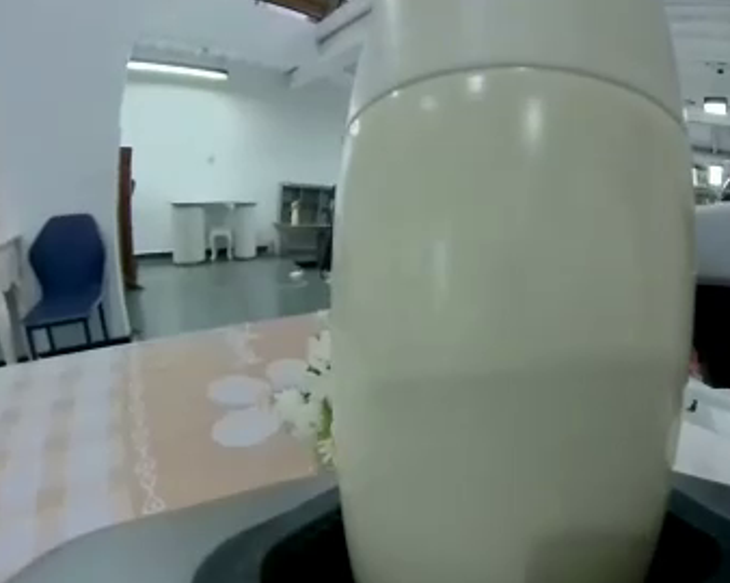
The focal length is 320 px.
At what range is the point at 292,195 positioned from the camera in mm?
4934

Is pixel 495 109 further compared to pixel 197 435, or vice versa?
pixel 197 435

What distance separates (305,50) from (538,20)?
435.7 centimetres

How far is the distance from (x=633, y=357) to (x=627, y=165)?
0.039m

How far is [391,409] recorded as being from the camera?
6.4 cm

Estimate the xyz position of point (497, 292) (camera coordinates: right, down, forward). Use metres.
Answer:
(0.023, 0.000, 0.053)

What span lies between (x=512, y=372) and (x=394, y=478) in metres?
0.034

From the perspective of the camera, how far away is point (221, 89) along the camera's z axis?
3.986m

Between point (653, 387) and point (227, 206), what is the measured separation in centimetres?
476.0

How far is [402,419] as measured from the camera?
6.2 centimetres

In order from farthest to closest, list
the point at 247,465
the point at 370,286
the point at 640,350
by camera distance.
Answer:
1. the point at 247,465
2. the point at 370,286
3. the point at 640,350

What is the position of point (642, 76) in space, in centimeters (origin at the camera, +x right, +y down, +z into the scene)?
(5.7, -5.1, 4.8)

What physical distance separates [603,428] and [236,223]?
15.756 ft

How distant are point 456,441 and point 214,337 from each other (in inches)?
21.13

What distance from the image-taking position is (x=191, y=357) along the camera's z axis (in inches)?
18.37

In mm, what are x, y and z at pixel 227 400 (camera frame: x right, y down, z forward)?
(-159, 118, 373)

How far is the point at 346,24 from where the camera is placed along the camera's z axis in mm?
2872

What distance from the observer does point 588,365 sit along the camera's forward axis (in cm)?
4.7

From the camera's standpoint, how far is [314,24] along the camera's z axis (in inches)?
130.35

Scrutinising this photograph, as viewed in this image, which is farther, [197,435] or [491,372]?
[197,435]

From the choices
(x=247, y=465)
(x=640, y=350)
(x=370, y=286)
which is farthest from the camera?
(x=247, y=465)

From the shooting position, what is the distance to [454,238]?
5.7 cm

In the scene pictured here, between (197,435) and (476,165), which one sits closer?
(476,165)
